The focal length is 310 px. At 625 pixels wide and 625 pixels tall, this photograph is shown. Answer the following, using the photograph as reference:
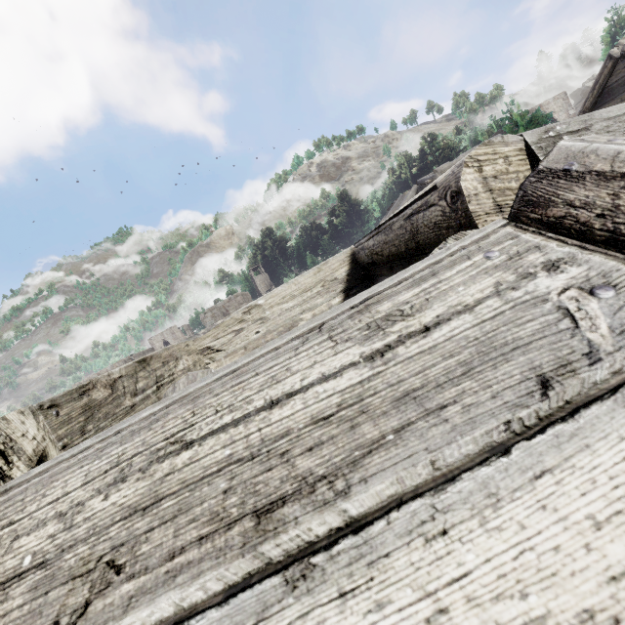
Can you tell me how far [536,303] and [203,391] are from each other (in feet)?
3.18

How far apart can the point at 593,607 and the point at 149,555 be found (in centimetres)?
77

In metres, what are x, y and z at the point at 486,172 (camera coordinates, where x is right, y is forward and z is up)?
(0.67, 1.21, 0.54)

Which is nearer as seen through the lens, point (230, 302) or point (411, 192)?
point (411, 192)

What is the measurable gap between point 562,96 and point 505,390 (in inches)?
1862

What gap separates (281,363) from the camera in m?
0.96

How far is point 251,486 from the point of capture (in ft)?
2.28

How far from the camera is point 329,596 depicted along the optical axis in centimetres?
50

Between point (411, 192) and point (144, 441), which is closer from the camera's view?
point (144, 441)

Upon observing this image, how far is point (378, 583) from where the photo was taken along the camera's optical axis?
0.49 meters

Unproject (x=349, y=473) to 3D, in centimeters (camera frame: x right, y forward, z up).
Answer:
(7, 63, -32)

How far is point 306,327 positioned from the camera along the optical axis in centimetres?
104

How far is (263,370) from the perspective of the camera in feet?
3.18

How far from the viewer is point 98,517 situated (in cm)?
80

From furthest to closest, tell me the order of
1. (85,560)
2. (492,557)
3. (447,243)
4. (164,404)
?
1. (447,243)
2. (164,404)
3. (85,560)
4. (492,557)

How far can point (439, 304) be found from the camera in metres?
0.88

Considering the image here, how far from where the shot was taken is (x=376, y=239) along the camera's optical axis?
2.47 meters

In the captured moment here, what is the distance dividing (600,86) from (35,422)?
1359 centimetres

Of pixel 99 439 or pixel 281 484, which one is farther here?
pixel 99 439

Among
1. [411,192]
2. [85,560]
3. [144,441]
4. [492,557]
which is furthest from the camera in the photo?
[411,192]

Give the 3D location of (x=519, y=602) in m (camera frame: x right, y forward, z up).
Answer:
(0.27, 0.41, -0.38)

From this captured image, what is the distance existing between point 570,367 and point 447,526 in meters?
0.39

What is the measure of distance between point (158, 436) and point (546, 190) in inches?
54.0
